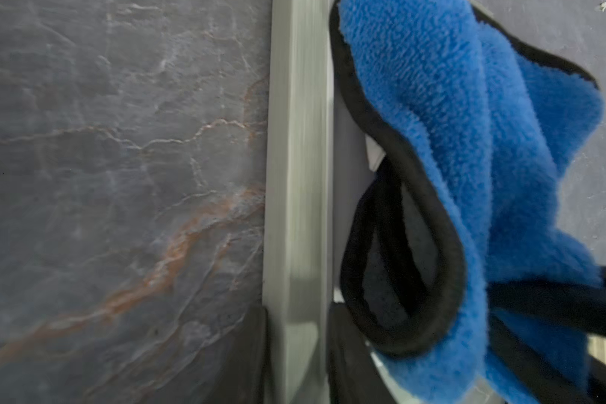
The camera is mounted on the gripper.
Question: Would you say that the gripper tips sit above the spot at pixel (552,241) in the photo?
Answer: no

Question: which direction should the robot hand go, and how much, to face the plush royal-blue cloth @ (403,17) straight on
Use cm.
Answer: 4.0 cm to the right, then 9.4 cm up

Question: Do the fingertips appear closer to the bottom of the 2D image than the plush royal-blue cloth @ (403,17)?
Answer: yes

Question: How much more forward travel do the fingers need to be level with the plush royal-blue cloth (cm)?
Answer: around 4.0 cm

